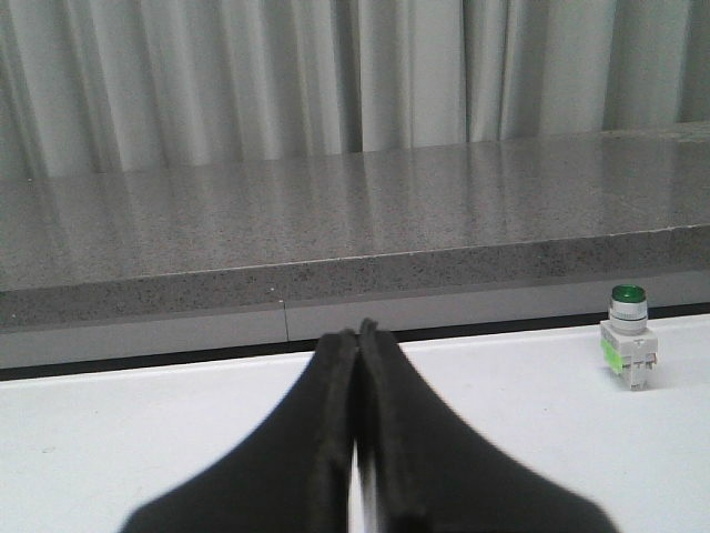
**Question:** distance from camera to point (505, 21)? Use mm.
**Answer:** 1059

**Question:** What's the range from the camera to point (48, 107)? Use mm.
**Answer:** 1078

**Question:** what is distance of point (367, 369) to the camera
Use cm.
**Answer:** 10.2

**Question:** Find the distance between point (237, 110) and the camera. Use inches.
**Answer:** 44.4

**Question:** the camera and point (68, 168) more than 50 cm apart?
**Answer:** yes

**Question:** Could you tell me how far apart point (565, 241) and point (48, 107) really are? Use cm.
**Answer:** 101.5

